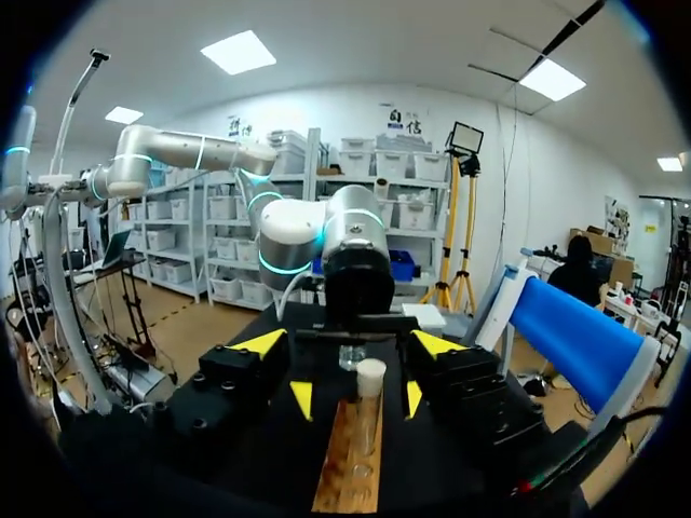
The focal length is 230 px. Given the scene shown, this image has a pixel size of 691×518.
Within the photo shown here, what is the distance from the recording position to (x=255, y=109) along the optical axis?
2287 millimetres

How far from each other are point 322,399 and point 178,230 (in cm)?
344.6

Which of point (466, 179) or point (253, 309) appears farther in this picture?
point (253, 309)

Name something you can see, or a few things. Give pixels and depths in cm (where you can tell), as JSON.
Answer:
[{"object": "stoppered tube", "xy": [369, 394], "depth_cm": 14.7}, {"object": "small glass beaker", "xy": [351, 357]}, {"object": "rack", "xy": [351, 465]}]

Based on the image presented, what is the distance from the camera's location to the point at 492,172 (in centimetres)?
207.7

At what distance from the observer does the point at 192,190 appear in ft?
6.44

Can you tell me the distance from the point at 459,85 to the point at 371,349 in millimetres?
2712

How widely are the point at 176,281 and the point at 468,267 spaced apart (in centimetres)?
357.5

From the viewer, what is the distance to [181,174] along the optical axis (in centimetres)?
198.4

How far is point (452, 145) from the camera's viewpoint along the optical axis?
1.44 m

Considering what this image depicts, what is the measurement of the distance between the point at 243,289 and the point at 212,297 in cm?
46.6

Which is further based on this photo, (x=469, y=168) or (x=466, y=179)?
(x=466, y=179)

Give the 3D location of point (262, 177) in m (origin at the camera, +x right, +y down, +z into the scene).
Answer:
(-0.254, -0.217, 0.607)

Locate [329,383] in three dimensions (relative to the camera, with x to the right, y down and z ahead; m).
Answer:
(-0.040, 0.260, 0.395)

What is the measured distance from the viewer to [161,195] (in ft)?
8.26

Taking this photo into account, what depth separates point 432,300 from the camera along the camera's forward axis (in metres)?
2.06

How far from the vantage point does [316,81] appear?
6.815 ft

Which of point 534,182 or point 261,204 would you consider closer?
point 261,204
